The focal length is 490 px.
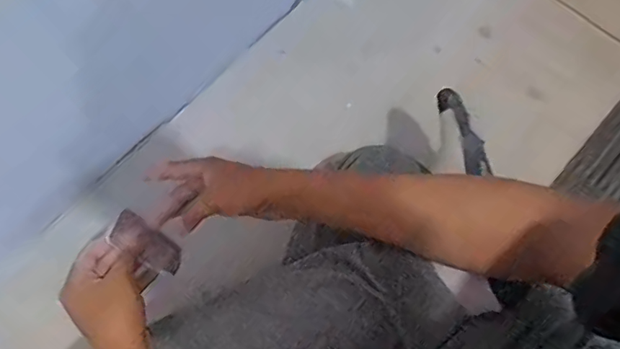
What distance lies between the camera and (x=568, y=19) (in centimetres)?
77.8

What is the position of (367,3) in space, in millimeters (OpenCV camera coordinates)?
(93, -277, 801)

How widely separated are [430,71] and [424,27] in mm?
69

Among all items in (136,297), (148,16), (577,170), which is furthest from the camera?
(148,16)

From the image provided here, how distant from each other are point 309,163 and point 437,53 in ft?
0.952

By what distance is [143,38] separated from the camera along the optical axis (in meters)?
0.840

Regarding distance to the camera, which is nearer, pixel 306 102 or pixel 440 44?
pixel 440 44

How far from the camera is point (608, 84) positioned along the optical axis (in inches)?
29.85

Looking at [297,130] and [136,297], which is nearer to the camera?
[136,297]

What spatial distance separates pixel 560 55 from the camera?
77.1 centimetres

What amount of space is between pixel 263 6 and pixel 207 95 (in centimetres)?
17.9

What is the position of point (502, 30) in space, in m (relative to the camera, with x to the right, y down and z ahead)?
(0.304, -0.227, 0.779)

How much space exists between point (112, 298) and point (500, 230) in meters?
0.367

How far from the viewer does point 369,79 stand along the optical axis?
0.848 meters

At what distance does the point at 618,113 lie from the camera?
738 millimetres

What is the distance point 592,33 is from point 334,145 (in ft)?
1.466

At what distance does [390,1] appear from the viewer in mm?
789

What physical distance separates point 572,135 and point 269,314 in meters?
0.548

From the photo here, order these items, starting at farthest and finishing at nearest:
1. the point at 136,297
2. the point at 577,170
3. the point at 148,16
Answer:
the point at 148,16 → the point at 577,170 → the point at 136,297

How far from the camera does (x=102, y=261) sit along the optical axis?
19.45 inches

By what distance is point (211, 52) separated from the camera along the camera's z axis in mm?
867

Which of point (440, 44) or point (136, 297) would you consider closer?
point (136, 297)

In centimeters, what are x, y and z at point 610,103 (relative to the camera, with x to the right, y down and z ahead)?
(45.2, -10.7, 74.3)
